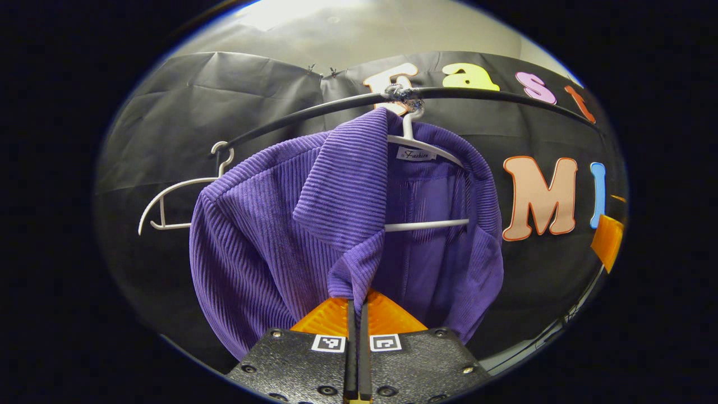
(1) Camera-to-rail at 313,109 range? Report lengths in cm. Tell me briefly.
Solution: About 20.5 cm.
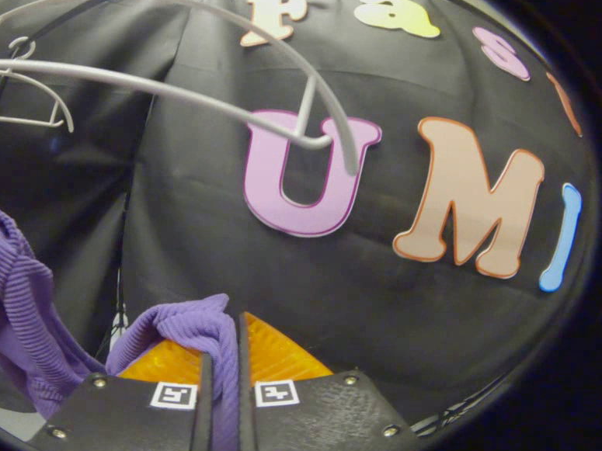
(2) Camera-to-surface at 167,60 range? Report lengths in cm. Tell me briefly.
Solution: About 51.0 cm.
